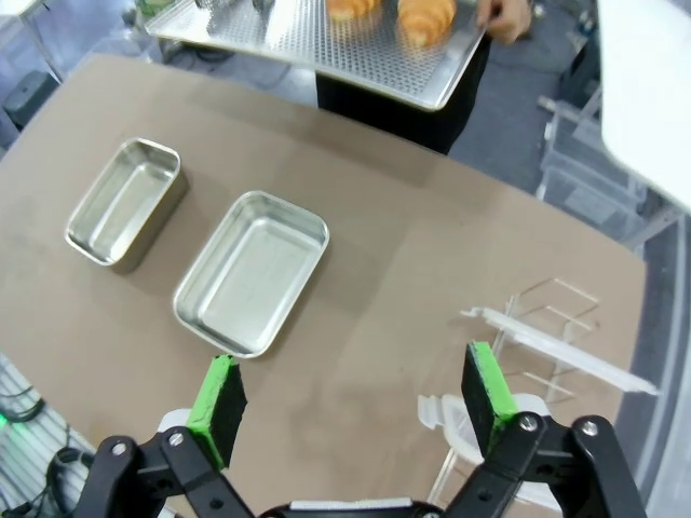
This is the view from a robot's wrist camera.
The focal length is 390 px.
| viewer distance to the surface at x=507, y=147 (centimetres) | 161.5 |
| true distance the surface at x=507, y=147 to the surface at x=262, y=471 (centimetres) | 166.0 |
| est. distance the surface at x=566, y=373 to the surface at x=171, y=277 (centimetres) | 53.1 |
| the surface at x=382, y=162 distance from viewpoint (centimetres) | 54.5 |
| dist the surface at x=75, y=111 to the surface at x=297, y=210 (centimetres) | 56.9 |
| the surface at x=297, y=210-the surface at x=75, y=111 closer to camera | surface at x=297, y=210 |
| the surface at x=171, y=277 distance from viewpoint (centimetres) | 48.8 |
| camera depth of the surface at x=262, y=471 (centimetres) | 40.7 |
